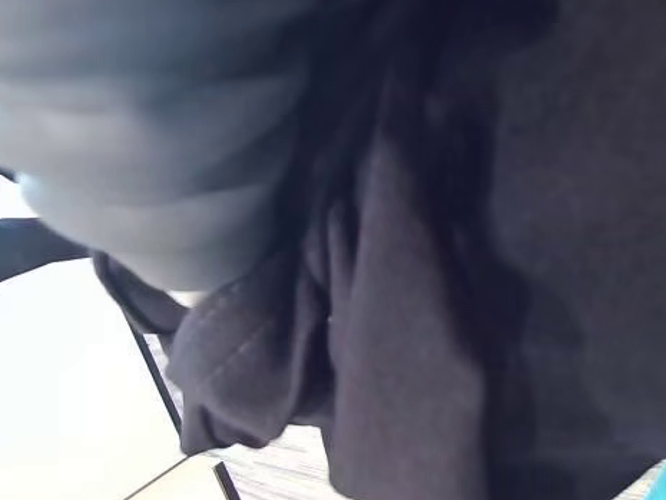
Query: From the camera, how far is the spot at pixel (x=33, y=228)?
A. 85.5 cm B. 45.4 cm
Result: A.
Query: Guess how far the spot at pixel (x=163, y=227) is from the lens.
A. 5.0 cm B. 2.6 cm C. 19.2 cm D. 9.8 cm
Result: D.
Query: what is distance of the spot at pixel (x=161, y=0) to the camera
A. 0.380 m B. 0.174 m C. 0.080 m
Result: C.
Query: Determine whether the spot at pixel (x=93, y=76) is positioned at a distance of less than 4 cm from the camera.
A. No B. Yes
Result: A.
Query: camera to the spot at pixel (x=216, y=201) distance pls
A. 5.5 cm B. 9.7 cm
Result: B.
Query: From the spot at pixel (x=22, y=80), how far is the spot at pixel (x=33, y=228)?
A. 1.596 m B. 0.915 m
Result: B.
